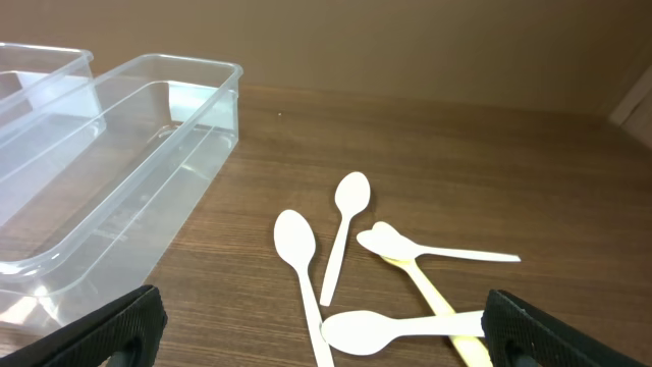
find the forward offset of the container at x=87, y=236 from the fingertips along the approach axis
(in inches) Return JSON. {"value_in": 3.5}
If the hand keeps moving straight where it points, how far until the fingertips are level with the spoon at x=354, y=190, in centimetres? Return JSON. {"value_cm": 26.2}
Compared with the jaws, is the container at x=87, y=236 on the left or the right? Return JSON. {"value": "left"}
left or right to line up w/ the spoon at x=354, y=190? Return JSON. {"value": "right"}
